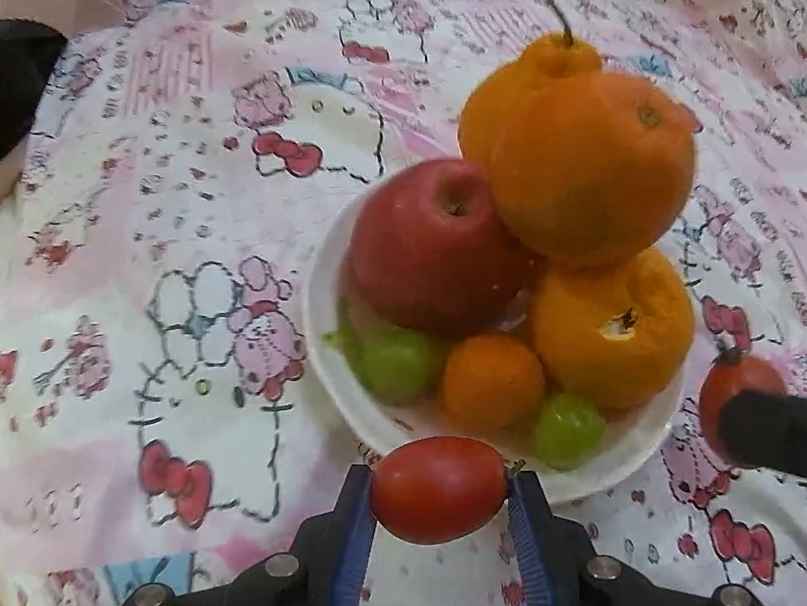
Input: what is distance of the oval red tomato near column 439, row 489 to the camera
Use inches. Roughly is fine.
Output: Roughly 4 inches
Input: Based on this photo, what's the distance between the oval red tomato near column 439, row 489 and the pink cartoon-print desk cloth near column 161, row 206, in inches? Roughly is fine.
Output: Roughly 10 inches
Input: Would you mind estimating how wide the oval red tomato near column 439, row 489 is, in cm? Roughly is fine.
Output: Roughly 4 centimeters
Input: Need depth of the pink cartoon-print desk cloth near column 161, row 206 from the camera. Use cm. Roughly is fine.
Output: Roughly 23 centimeters
